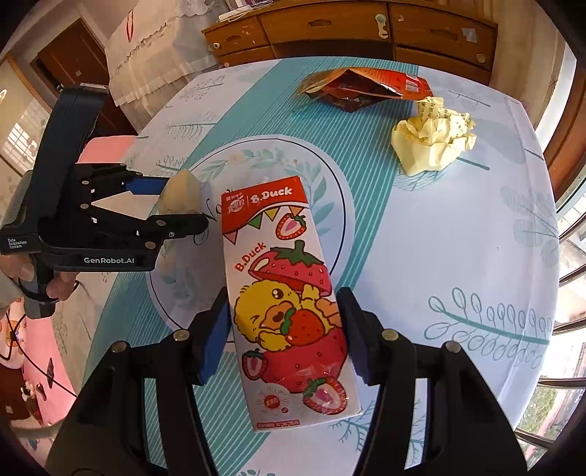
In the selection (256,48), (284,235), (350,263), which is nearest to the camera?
(284,235)

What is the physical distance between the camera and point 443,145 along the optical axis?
0.12 m

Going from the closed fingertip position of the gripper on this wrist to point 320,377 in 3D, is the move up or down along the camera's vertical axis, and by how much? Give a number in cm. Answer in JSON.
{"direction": "down", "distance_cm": 2.6}

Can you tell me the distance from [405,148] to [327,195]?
73mm

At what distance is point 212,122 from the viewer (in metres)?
0.28

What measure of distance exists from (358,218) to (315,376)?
4.35 inches

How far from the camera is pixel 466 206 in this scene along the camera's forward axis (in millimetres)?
132

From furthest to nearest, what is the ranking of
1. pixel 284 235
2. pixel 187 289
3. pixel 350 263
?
pixel 187 289 → pixel 350 263 → pixel 284 235

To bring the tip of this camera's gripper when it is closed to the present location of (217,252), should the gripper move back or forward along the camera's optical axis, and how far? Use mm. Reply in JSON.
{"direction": "forward", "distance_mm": 49}

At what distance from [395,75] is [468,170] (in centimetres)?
12.4

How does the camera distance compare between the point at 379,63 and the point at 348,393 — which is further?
the point at 379,63

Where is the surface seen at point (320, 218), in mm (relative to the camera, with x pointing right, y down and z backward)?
(26, -10, -166)

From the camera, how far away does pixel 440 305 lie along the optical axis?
0.373 ft

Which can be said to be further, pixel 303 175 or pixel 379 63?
pixel 379 63

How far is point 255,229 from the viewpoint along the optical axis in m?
0.12

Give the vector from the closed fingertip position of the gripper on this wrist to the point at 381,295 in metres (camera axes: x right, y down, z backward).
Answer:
(0.060, 0.004, 0.000)

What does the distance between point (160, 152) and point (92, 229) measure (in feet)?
0.81

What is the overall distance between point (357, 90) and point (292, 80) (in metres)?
0.14

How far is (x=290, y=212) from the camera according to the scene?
126mm

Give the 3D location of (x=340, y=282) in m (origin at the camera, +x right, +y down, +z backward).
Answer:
(0.036, 0.033, -0.142)

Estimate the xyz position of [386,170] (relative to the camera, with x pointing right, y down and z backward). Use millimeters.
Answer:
(83, -50, -167)

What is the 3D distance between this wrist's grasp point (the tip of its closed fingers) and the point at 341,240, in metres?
0.06

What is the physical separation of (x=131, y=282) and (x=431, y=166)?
0.990 feet

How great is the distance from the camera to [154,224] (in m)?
0.13

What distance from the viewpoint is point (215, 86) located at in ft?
1.14

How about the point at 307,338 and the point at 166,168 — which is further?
the point at 166,168

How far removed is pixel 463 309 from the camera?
0.348ft
